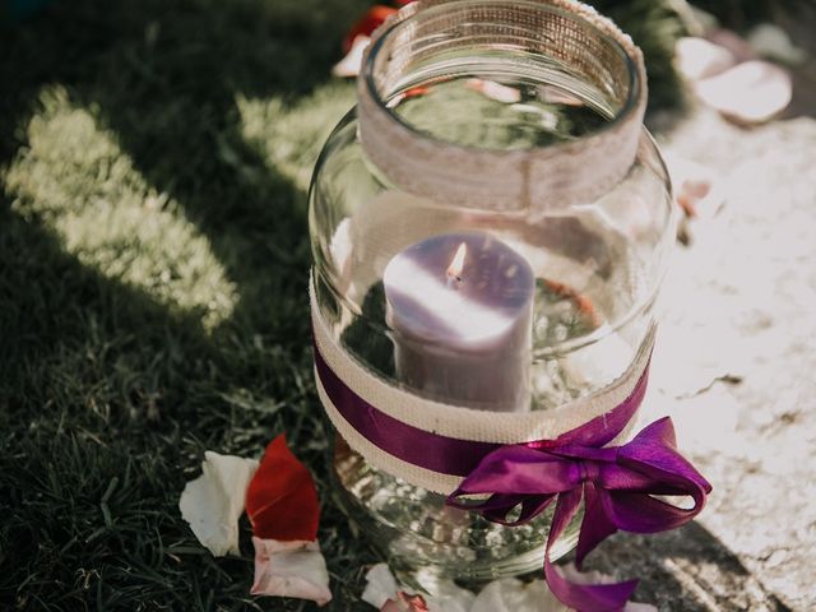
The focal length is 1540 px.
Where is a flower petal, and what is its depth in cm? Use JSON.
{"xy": [217, 501], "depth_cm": 77.8}
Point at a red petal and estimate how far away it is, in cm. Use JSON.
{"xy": [282, 497], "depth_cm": 77.5}
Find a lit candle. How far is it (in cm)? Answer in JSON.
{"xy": [463, 320], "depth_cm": 65.0}
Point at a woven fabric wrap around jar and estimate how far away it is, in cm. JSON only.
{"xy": [454, 413], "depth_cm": 66.4}
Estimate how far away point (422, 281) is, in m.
0.661
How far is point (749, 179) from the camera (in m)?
1.008
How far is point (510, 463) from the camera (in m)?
0.649
